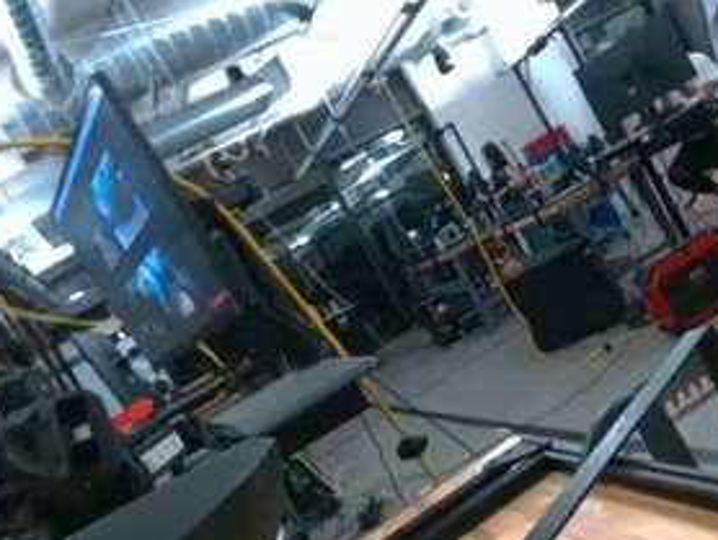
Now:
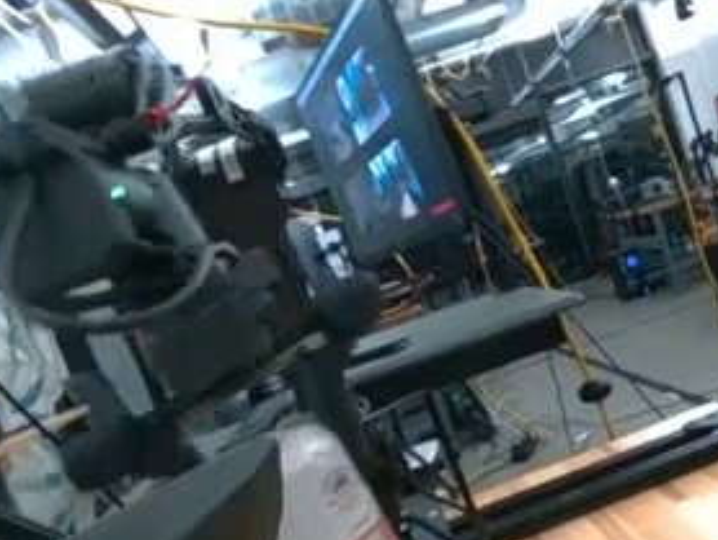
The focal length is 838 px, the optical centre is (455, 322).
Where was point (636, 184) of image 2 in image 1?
[432, 234]
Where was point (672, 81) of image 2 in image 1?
[445, 132]
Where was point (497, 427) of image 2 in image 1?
[340, 499]
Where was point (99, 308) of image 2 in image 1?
moved
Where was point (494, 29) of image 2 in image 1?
[264, 107]
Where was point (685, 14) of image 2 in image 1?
[446, 68]
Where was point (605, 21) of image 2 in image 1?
[371, 85]
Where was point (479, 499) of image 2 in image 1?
out of view
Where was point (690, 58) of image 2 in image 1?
[458, 108]
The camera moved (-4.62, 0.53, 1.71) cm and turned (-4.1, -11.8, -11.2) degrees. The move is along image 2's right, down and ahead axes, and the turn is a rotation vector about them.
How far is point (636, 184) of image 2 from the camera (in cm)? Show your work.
Same point in image 1: (432, 234)
Lens distortion: small
With the camera's turn undone = (432, 234) rotated by (4.1, 11.8, 11.2) degrees = (630, 185)
Parallax in x = 630 - 636 = -6 px, too small to triangulate
Estimated depth ≈ 515.6 cm
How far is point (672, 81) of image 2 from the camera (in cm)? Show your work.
Same point in image 1: (445, 132)
Lens distortion: small
With the camera's turn undone = (445, 132) rotated by (4.1, 11.8, 11.2) degrees = (665, 82)
Parallax in x = 665 - 672 = -7 px, too small to triangulate
Estimated depth ≈ 507.4 cm
